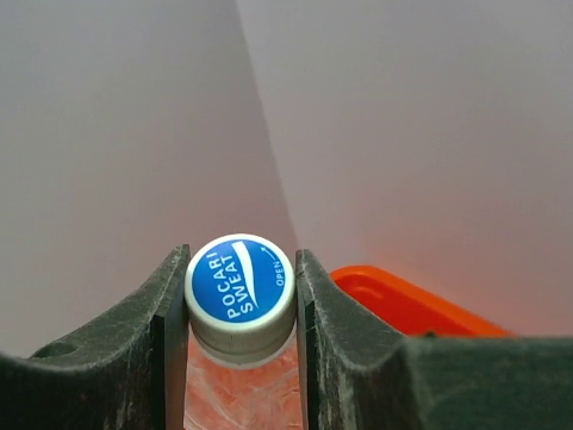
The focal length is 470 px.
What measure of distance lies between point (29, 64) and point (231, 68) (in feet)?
0.786

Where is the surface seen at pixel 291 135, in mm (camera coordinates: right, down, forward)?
(6, -106, 615)

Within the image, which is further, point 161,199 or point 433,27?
point 161,199

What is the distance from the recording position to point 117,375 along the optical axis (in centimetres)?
6.8

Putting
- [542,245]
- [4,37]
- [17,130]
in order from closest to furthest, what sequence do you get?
[542,245]
[4,37]
[17,130]

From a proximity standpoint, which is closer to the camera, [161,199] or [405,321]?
[405,321]

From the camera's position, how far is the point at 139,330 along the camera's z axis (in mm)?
85

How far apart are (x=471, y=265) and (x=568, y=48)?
8.26 inches

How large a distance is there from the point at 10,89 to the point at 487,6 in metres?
0.453

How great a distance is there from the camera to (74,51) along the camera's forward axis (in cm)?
49.2

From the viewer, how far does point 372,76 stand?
0.458m

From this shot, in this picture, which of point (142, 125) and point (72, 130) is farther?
point (142, 125)

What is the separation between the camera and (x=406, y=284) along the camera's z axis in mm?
527

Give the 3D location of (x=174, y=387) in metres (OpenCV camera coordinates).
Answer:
(-0.025, 0.039, 0.106)

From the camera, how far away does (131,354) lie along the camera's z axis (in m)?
0.076

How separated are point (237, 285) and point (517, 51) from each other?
0.311 meters

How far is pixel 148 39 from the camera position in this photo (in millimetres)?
532

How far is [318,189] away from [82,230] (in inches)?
11.69

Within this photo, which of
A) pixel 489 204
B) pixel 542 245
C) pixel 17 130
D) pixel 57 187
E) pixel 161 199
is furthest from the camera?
pixel 161 199

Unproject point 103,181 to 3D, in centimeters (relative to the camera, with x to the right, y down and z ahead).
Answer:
(-22.0, -4.0, 54.8)

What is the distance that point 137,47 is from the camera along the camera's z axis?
527 mm

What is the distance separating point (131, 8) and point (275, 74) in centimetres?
18.7

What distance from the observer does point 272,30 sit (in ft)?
1.828
